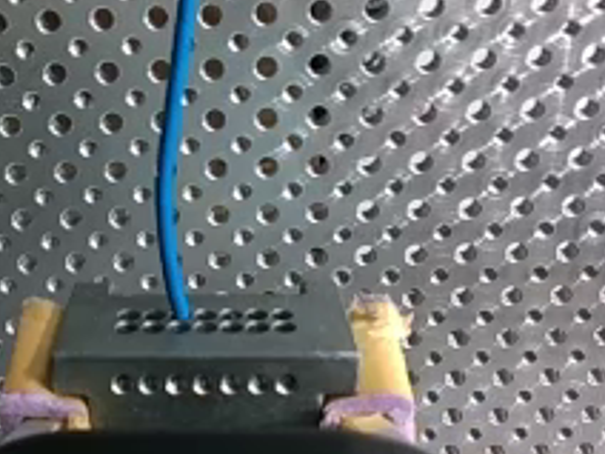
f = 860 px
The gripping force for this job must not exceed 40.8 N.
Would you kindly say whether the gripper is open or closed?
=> The gripper is open, with its two fingers spread apart.
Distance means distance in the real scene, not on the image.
how far between the spot at pixel 458,252 and the spot at pixel 335,175
No need to be exact. Reply in plain English.
=> 6 centimeters
In this picture, how far from the camera is the spot at pixel 266,264? No need to be exact. Reply in plain English.
=> I'd say 36 centimeters.
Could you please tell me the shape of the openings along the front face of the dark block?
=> Small and round
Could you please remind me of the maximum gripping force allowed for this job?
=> 40.8 N
Depth ordering question: the spot at pixel 409,47 in front of the spot at pixel 577,332 relative to the camera? (Y/N)
=> Y
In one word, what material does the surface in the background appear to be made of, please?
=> Metal
Please report the distance between the lens and the perforated table at 515,127. No need to be exact. Reply in plain English.
=> It's 34 centimeters away.
